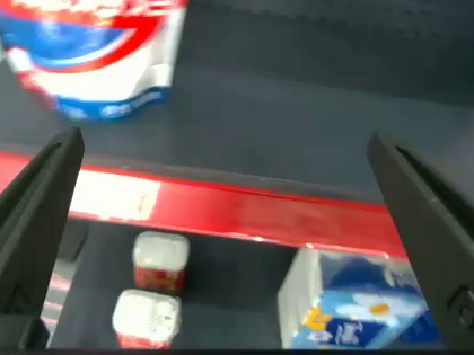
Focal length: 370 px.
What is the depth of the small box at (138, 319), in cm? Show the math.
True size: about 9.8 cm
Edges: (113, 319), (180, 319)
Size in pixels = 180 - 113 = 67 px
Distance = focal length * true size / size in pixels = 370 * 9.8 / 67 = 54.1 cm
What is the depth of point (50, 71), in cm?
28.4
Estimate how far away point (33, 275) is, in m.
0.089
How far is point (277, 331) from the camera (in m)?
0.632
